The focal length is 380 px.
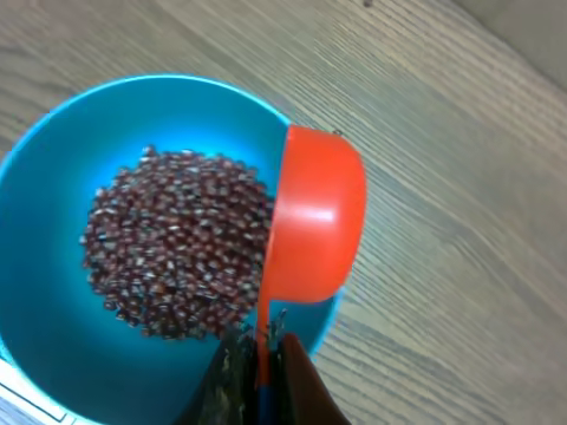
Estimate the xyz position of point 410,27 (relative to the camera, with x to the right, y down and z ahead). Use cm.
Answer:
(10.3, -15.0, 31.2)

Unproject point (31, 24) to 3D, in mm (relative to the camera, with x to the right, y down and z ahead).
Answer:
(-182, -136, 269)

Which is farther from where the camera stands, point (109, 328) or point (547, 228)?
point (547, 228)

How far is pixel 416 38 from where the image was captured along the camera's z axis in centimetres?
31.2

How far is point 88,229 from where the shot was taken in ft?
0.718

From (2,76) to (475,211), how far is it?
36.7 centimetres

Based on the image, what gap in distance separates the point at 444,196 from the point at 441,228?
0.025 m

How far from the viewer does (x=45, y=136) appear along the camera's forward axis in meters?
0.173

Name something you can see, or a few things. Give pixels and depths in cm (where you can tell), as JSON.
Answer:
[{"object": "orange-red scoop", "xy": [314, 224]}, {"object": "beans", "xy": [176, 262], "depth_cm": 22.4}]

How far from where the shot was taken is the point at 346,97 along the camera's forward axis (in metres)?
0.299

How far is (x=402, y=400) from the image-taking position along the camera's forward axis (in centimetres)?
28.8

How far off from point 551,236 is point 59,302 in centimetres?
35.8

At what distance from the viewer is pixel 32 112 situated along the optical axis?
0.868 feet

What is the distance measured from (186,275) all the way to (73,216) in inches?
2.82

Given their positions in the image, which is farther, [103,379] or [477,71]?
[477,71]

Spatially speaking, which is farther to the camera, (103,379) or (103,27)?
(103,27)

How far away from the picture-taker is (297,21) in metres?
0.299

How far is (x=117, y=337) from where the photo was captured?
215mm
